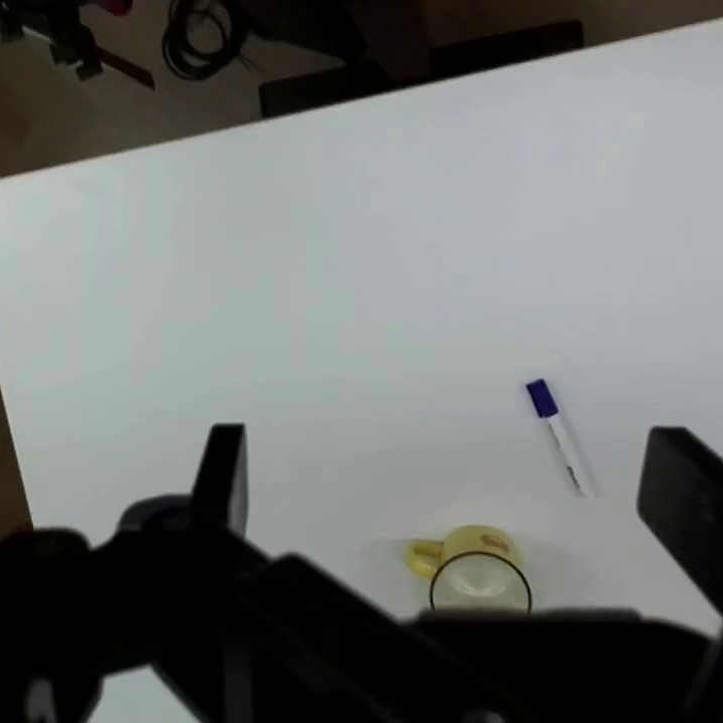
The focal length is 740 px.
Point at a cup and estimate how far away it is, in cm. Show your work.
Pixel: (483, 542)
Edge pixels: (407, 566), (521, 568)
Size in pixels = sqrt((521 - 407)**2 + (568 - 566)**2) = 114 px
True size ~ 11.2 cm
Depth = focal length * true size / size in pixels = 740 * 11.2 / 114 = 72.7 cm
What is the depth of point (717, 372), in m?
0.709
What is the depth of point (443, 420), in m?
0.775
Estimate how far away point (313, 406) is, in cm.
80.2
